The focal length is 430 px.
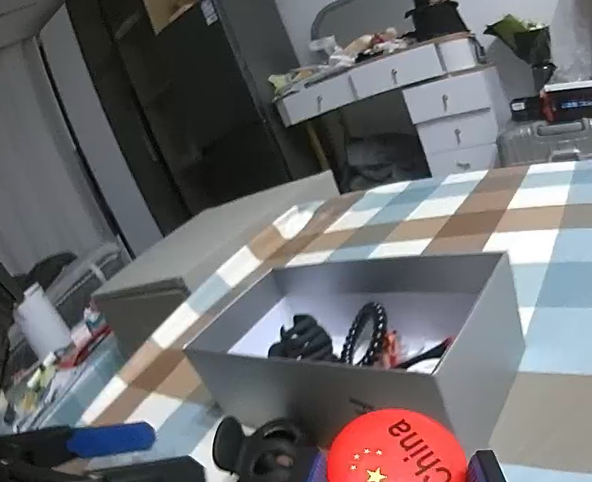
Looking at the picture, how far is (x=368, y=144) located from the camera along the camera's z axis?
2139 millimetres

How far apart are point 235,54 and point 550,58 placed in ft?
4.77

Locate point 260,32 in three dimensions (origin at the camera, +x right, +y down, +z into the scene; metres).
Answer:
(-0.252, -1.148, 2.158)

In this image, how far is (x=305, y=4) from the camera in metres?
2.21

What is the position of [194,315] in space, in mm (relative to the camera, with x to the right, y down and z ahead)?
(-128, 86, 518)

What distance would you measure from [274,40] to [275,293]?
2.25 m

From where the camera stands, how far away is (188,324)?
1.657ft

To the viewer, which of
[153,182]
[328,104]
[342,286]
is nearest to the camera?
[342,286]

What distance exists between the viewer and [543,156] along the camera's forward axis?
1.27 meters

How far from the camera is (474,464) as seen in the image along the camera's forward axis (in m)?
0.09

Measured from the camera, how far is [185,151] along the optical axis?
101.87 inches

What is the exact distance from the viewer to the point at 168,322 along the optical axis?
50.3cm

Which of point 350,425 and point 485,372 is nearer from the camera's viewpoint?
point 350,425

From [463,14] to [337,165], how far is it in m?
1.03

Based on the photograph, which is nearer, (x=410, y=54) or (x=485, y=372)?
(x=485, y=372)

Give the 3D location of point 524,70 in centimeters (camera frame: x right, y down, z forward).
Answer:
(98.3, -86.4, 170.1)

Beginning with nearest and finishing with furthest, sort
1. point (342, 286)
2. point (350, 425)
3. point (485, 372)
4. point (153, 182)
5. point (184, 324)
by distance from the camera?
point (350, 425), point (485, 372), point (342, 286), point (184, 324), point (153, 182)

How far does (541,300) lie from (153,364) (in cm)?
39.1

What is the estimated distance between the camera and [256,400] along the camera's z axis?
22.6cm

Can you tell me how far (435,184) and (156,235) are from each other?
2809mm

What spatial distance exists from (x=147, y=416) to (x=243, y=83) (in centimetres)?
196.3

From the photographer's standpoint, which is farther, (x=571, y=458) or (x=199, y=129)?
(x=199, y=129)

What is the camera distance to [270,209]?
67.7 cm
